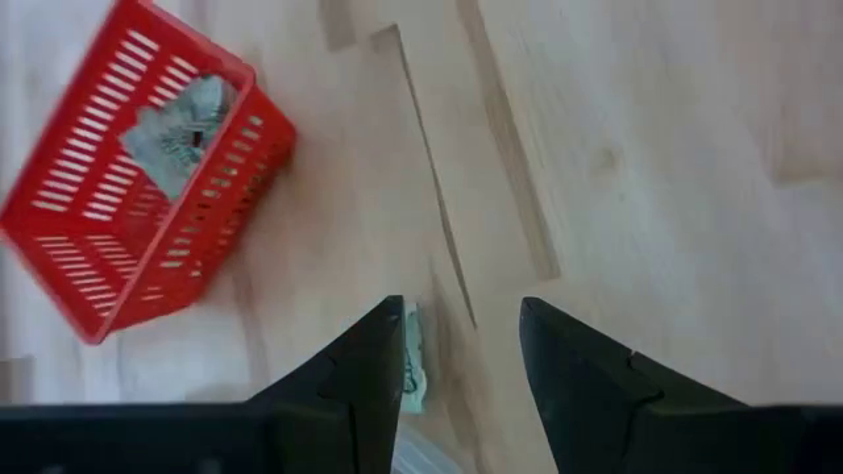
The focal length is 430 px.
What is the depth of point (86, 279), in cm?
23.1
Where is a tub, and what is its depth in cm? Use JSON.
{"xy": [138, 224], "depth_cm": 27.3}
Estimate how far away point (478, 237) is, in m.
0.203
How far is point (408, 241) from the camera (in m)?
0.214
